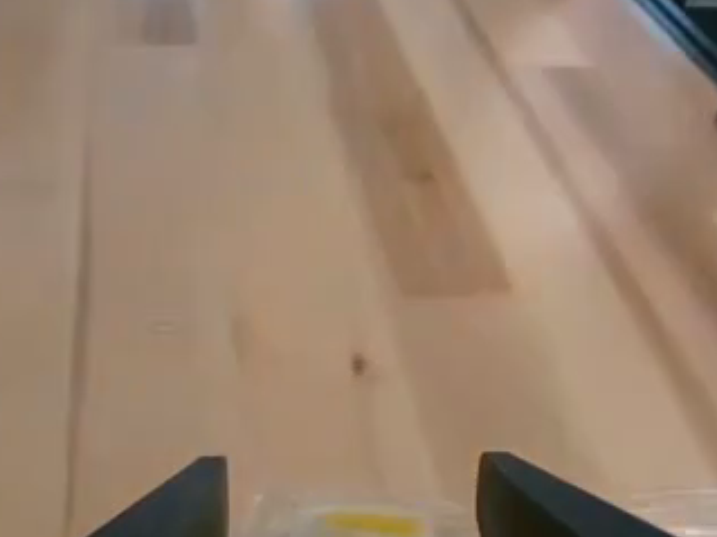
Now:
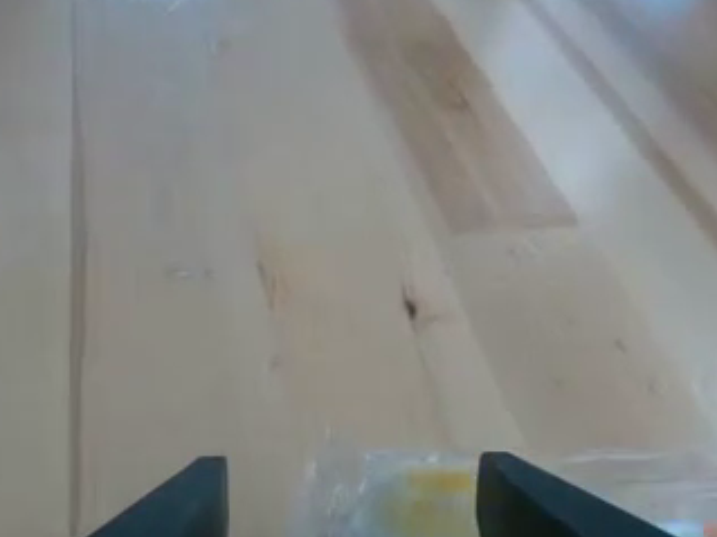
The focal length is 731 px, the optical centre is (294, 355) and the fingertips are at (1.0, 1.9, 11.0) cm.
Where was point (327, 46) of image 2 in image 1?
[311, 116]
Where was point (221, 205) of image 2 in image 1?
[204, 266]
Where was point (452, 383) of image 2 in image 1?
[386, 433]
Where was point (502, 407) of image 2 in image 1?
[426, 457]
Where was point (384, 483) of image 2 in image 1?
[317, 516]
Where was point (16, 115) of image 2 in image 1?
[36, 174]
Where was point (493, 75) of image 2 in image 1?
[458, 147]
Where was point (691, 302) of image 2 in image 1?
[605, 369]
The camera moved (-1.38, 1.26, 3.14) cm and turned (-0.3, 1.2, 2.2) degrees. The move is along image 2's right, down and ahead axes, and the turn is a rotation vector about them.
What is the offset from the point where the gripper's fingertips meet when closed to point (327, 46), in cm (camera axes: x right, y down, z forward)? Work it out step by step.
Same point in image 1: (311, 116)
Lens distortion: small
Corrected for the turn = (311, 116) rotated by (0.3, -1.2, -2.2) degrees = (286, 112)
Disparity in y = 112 − 46 = 66 px
Pixels from centre = 112 − 355 = -243 px
Depth = (focal length × move down − pixels from centre × move ahead) / disparity = (731 × 1.26 − (-243) × 3.14) / 66 = (921.06 − (-763.02)) / 66 = 1684.08 / 66 = 25.5 cm
Right of the camera = (x − centre x) × depth / focal length = (327 − 294) × 25.5 / 731 = 1.2 cm
Down from the camera = (y − centre y) × depth / focal length = (46 − 355) × 25.5 / 731 = -10.8 cm
From the fingertips = (right, down, depth) − fingertips = (1.2, -10.8, 25.5) − (1.0, 1.9, 11.0) = (0.2, -12.7, 14.5) cm
Is that point where the fingertips would close? no
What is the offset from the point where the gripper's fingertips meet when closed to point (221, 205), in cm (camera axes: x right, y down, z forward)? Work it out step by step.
Same point in image 1: (204, 266)
Lens distortion: small
Corrected for the turn = (204, 266) rotated by (0.3, -1.2, -2.2) degrees = (185, 266)
Disparity in y = 266 − 205 = 61 px
Pixels from centre = 266 − 355 = -89 px
Depth = (focal length × move down − pixels from centre × move ahead) / disparity = (731 × 1.26 − (-89) × 3.14) / 61 = (921.06 − (-279.46)) / 61 = 1200.52 / 61 = 19.7 cm
Right of the camera = (x − centre x) × depth / focal length = (221 − 294) × 19.7 / 731 = -2.0 cm
Down from the camera = (y − centre y) × depth / focal length = (205 − 355) × 19.7 / 731 = -4.0 cm
From the fingertips = (right, down, depth) − fingertips = (-2.0, -4.0, 19.7) − (1.0, 1.9, 11.0) = (-3.0, -5.9, 8.7) cm
Is that point where the fingertips would close? no
